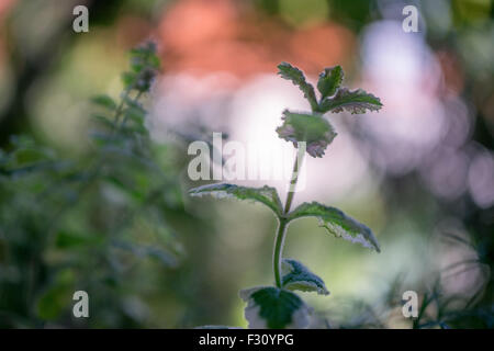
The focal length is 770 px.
Input: How far off is the plant sprig located at (328, 218) from whoever took this picture, in inches? No need to be exact.
Output: 13
Input: Is pixel (143, 68) nearer the camera than the plant stem located at (283, 218), or is it the reverse?
Output: plant stem located at (283, 218)
Input: dist the plant stem located at (283, 218) to the nettle-like leaf located at (242, 194), in inches? No need to be exact.
Output: 1
Input: Camera-to-nettle-like leaf located at (242, 194) range, in inches? No need to be exact.
Output: 13
Input: What depth does the camera see pixel (316, 145) at, in inches? No need to be exact.
Output: 13
